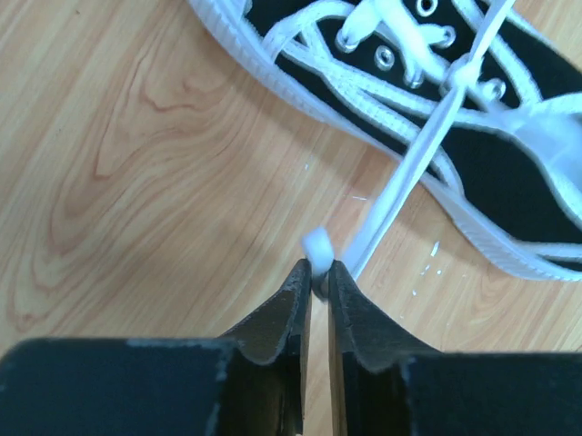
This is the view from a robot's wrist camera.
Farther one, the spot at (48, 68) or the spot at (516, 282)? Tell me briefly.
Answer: I'd go with the spot at (516, 282).
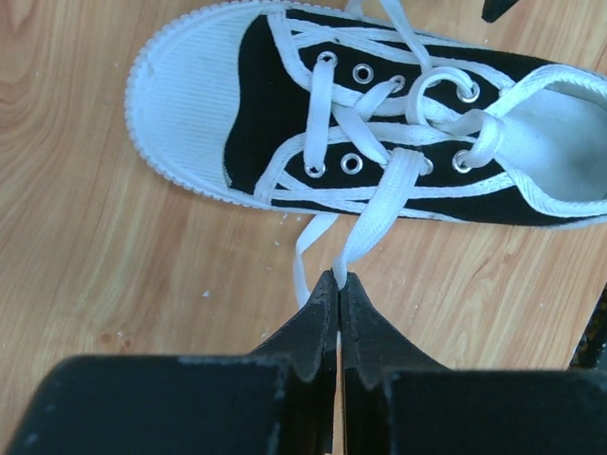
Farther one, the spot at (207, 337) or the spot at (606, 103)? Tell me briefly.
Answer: I'd go with the spot at (207, 337).
